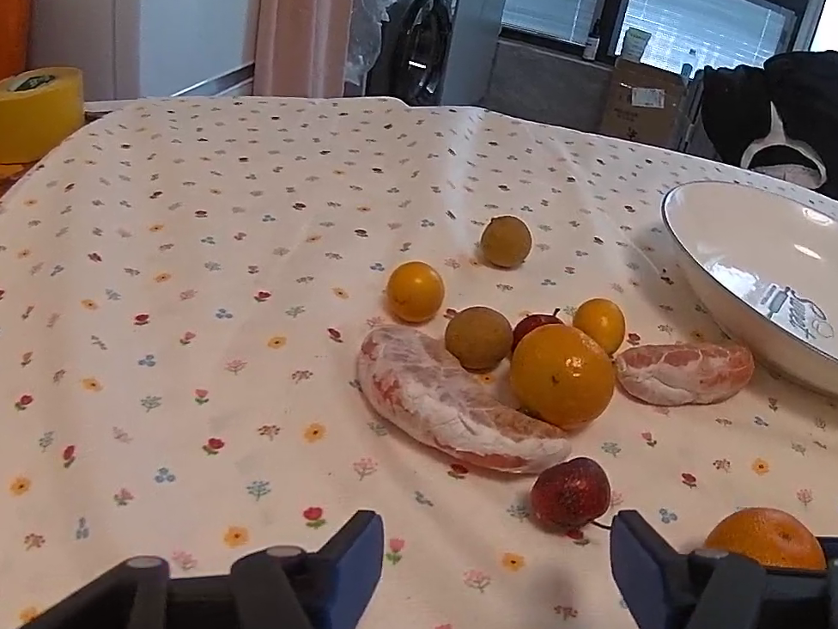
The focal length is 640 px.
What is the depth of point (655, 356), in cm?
26.4
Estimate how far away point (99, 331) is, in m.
0.22
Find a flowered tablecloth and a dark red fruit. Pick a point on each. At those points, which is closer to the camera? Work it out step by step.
Flowered tablecloth: pixel (164, 280), depth ≈ 26.0 cm
Dark red fruit: pixel (569, 492), depth ≈ 19.4 cm
Comparison: 19.4 < 26.0
Closer to the camera: dark red fruit
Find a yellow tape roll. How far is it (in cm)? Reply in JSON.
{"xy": [33, 112], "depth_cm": 32.0}
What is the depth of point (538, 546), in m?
0.20
